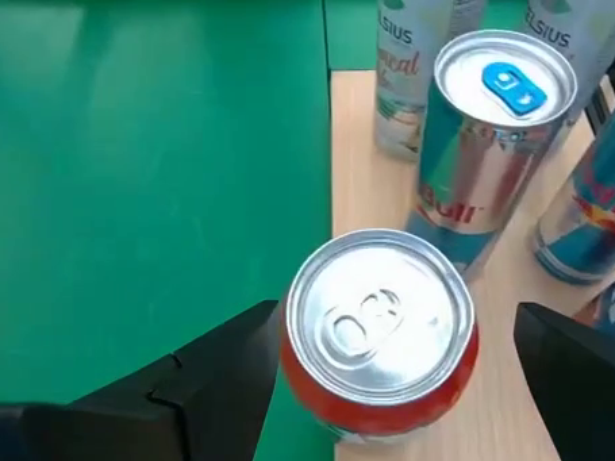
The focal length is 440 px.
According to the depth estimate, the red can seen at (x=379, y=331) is 13 centimeters from the camera.
